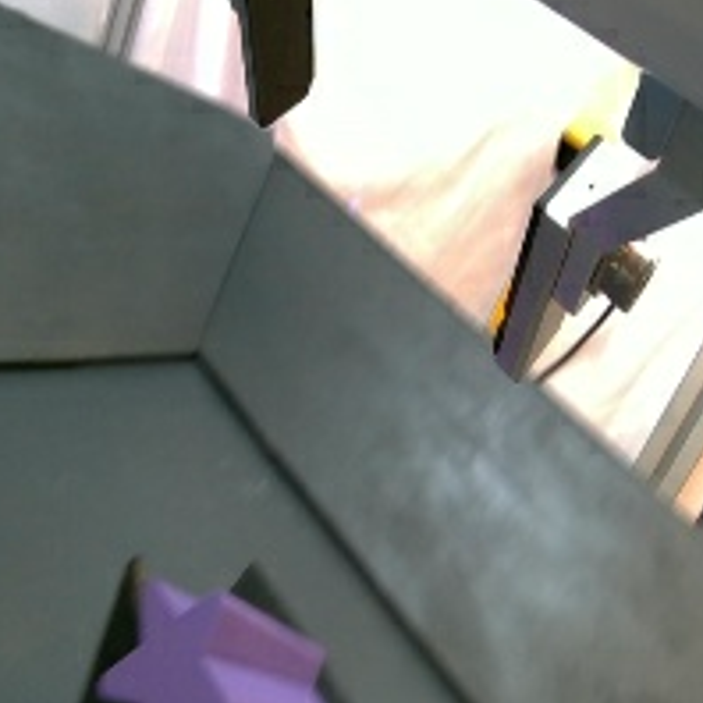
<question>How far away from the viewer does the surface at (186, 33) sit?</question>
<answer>About 36.0 inches</answer>
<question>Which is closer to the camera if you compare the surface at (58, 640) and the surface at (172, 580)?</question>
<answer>The surface at (58, 640)</answer>
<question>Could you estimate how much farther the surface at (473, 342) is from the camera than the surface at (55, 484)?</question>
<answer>About 6.8 inches</answer>
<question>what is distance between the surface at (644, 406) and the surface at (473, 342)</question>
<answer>About 6.9 inches</answer>
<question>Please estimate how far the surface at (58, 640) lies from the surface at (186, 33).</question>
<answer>About 32.3 inches</answer>
